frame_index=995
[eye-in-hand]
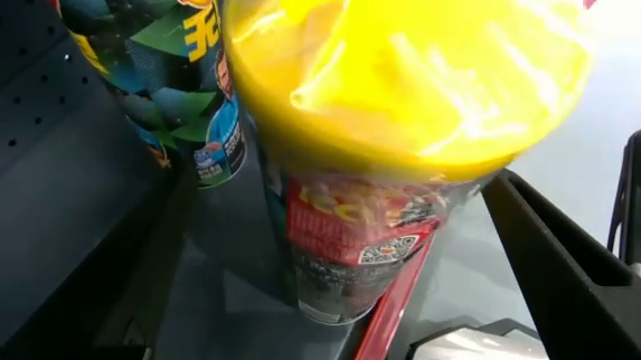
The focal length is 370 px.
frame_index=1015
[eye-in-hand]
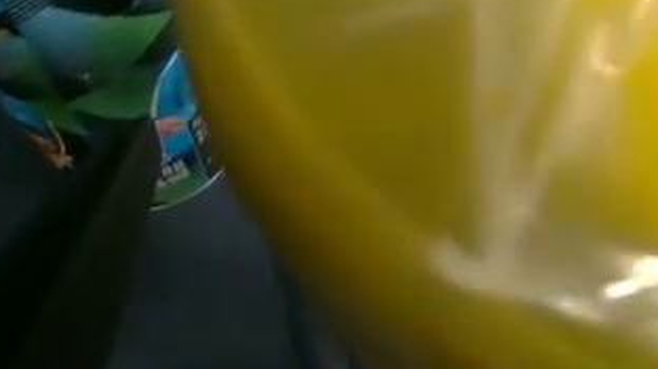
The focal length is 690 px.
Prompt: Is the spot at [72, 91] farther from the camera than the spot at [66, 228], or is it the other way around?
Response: spot at [72, 91]

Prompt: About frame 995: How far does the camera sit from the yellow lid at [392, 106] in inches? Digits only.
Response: 2.4

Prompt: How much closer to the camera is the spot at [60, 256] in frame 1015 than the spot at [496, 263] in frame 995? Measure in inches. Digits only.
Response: 46.5

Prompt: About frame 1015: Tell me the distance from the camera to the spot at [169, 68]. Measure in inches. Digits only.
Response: 7.5

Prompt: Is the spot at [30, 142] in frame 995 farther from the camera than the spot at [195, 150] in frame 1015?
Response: Yes.

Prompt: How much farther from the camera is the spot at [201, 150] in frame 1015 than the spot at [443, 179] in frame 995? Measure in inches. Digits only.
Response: 6.6

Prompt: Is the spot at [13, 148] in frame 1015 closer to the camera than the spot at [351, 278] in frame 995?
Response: No.

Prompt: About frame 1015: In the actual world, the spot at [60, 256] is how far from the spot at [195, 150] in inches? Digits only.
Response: 5.5

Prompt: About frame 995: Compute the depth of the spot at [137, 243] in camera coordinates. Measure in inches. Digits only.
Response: 3.3

